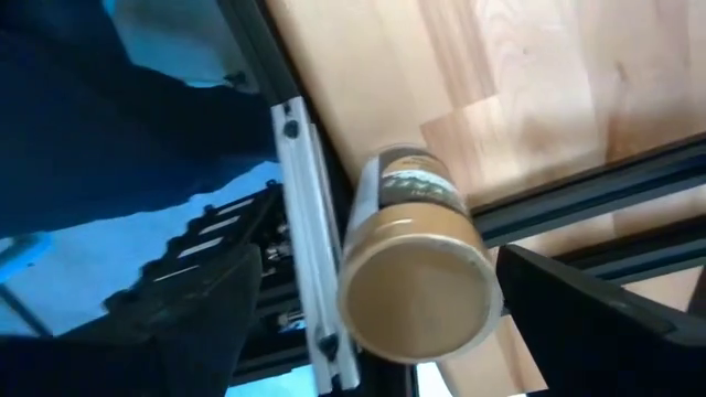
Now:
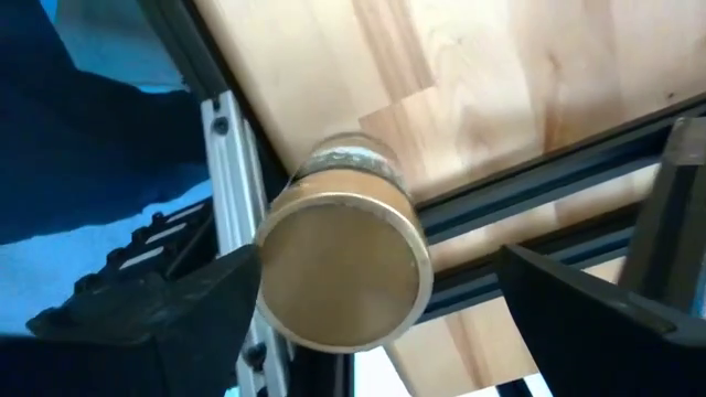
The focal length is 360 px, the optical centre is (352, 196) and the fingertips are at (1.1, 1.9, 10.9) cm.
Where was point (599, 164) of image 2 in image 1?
[663, 177]
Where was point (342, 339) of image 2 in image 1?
[408, 351]
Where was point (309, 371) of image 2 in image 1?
[380, 366]
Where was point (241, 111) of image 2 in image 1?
[309, 116]
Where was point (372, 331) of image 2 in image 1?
[439, 346]
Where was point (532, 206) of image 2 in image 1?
[589, 216]
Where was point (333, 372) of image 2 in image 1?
[404, 370]
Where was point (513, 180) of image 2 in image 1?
[571, 189]
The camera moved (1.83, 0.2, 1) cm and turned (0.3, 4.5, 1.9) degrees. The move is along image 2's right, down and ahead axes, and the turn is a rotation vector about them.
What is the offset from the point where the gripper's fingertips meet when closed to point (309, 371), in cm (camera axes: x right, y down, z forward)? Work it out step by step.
Same point in image 1: (380, 366)
Lens distortion: small
With the camera's turn undone = (380, 366) rotated by (-0.3, -4.5, -1.9) degrees = (357, 367)
Parallax in x = 357 - 309 = 48 px
Pixels from centre = 357 - 352 = 5 px
Depth = (focal length * move right - pixels from centre * move ahead) / parallax = (360 * 1.83 - 5 * 1) / 48 = (658.8 - 5) / 48 = 653.8 / 48 = 13.6 cm
Right of the camera = (x - centre x) * depth / focal length = (309 - 352) * 13.6 / 360 = -1.6 cm
Down from the camera = (y - centre y) * depth / focal length = (371 - 196) * 13.6 / 360 = 6.6 cm
From the fingertips = (right, down, depth) - fingertips = (-1.6, 6.6, 13.6) - (1.1, 1.9, 10.9) = (-2.7, 4.7, 2.7) cm
Between the fingers? no
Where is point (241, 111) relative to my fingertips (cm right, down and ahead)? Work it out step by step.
Same point in image 1: (309, 116)
Lens distortion: small
With the camera's turn undone = (309, 116) rotated by (-0.3, -4.5, -1.9) degrees = (277, 119)
Parallax in x = 277 - 241 = 36 px
Pixels from centre = 277 - 352 = -75 px
Depth = (focal length * move right - pixels from centre * move ahead) / parallax = (360 * 1.83 - (-75) * 1) / 36 = (658.8 - (-75)) / 36 = 733.8 / 36 = 20.4 cm
Right of the camera = (x - centre x) * depth / focal length = (241 - 352) * 20.4 / 360 = -6.3 cm
Down from the camera = (y - centre y) * depth / focal length = (111 - 196) * 20.4 / 360 = -4.8 cm
From the fingertips = (right, down, depth) - fingertips = (-6.3, -4.8, 20.4) - (1.1, 1.9, 10.9) = (-7.4, -6.7, 9.5) cm
Between the fingers? no
